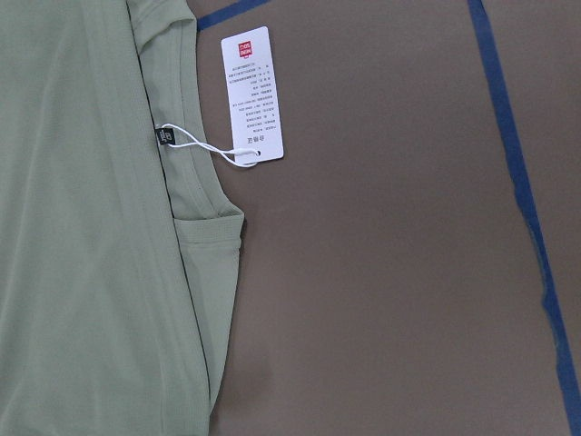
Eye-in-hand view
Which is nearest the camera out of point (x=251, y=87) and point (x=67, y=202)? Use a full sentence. Looking at point (x=251, y=87) and point (x=67, y=202), what sits nearer the lens is point (x=251, y=87).
